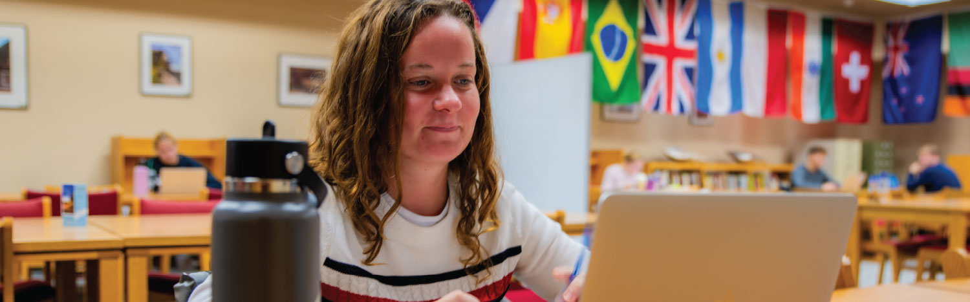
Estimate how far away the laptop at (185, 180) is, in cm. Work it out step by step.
Edge pixels: (159, 179), (206, 179)
Real span ≈ 34.9 cm
Span in the image = 206 - 159 = 47 px
Focal length ≈ 700 px
Depth = focal length × real span / span in the image = 700 × 34.9 / 47 = 519.8 cm
